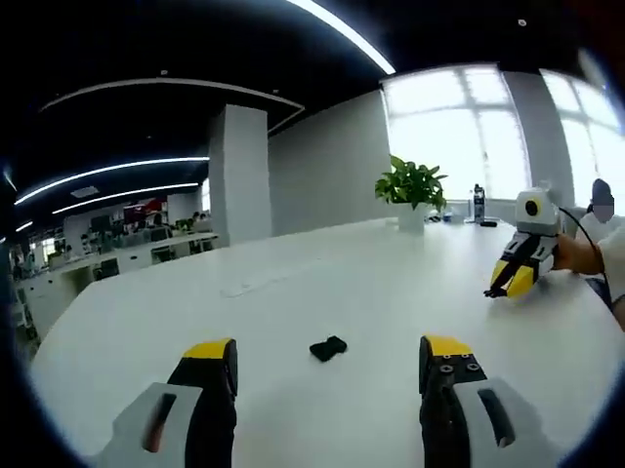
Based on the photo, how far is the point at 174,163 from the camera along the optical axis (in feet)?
11.722

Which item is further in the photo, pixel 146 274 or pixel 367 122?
pixel 367 122

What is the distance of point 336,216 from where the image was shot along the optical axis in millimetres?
3033

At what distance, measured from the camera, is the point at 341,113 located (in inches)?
103.75

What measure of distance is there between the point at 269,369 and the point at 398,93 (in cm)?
306.6

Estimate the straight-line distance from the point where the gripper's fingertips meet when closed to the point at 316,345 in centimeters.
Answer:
6.4

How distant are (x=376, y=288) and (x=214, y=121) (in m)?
3.360

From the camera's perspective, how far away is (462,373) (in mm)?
58

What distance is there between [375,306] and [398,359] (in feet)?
0.329

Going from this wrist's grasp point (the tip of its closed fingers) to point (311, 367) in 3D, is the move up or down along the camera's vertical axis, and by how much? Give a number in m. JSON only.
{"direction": "down", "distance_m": 0.048}

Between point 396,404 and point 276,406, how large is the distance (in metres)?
0.079

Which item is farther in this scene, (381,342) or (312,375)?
(381,342)

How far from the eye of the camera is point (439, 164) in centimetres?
201.4

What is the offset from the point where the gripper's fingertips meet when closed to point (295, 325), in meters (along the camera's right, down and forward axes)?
(-0.026, 0.038, 0.093)

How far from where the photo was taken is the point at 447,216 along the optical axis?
115.7cm

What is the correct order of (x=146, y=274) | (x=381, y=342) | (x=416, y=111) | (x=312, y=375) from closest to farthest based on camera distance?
1. (x=312, y=375)
2. (x=381, y=342)
3. (x=146, y=274)
4. (x=416, y=111)

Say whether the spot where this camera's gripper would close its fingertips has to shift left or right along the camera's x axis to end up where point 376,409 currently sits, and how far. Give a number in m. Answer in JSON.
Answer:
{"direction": "right", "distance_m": 0.037}

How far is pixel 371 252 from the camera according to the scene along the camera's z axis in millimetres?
526

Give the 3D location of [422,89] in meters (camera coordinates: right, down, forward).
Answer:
(1.291, -1.993, 1.833)

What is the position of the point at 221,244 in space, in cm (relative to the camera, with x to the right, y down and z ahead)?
(-139.0, -1.6, 265.3)

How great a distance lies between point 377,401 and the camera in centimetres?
10.3

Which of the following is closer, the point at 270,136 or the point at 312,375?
the point at 312,375

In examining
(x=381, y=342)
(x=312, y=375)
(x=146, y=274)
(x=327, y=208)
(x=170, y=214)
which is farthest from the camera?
(x=170, y=214)

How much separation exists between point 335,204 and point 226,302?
2.833 meters

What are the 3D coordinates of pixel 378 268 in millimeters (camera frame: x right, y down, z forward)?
(110, 45, 385)

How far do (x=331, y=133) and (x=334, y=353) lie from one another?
3.206 meters

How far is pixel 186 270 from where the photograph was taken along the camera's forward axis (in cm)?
48.3
